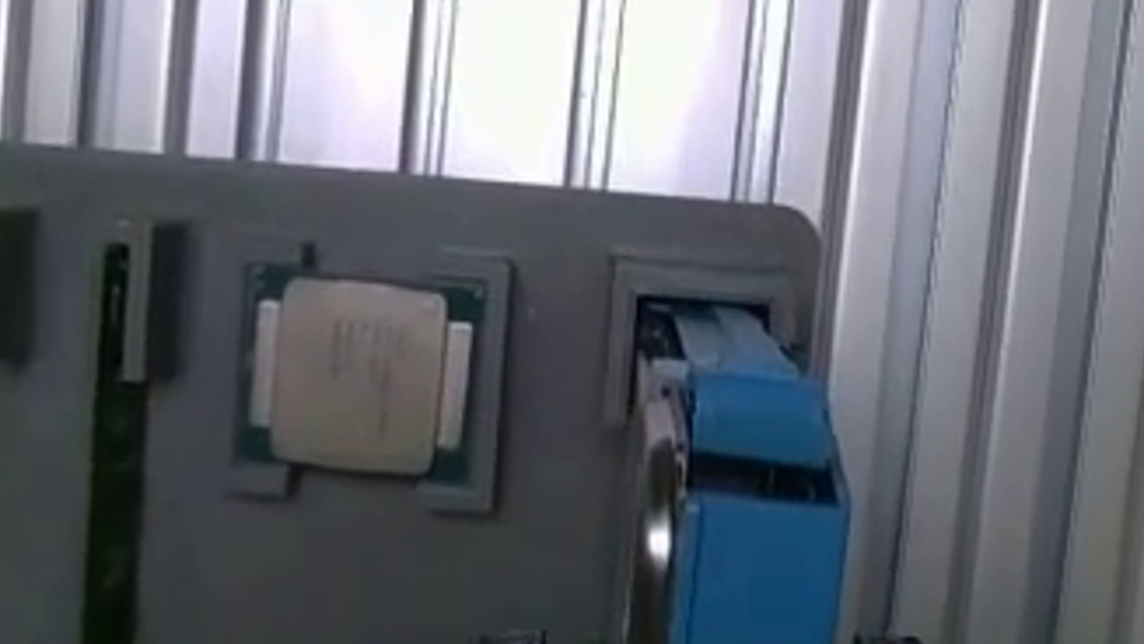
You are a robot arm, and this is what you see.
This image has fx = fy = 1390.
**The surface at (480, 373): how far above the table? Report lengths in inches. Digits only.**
0.7

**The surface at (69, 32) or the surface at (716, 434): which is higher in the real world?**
surface at (716, 434)

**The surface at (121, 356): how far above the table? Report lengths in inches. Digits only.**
1.0

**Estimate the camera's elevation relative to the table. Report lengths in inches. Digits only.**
12.8

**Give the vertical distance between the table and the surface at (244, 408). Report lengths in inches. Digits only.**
0.7

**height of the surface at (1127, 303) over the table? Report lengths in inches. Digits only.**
0.0

